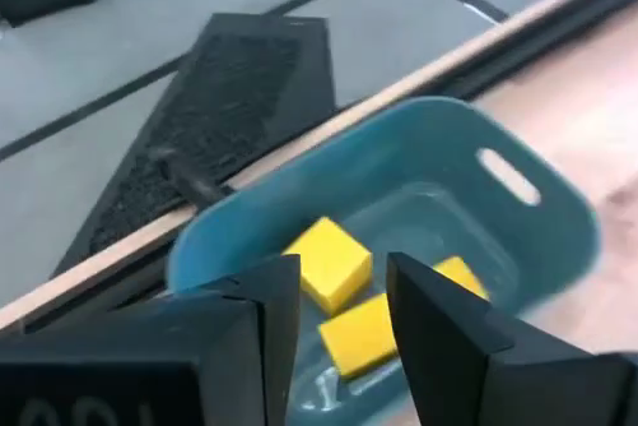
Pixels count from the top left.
- How far must I push the gripper forward so the fingertips line up with the yellow cube at (329, 263)?
- 7.2 cm
- Are the gripper and the yellow cube at (329, 263) aligned to within 2 cm? Return a boolean.
- false
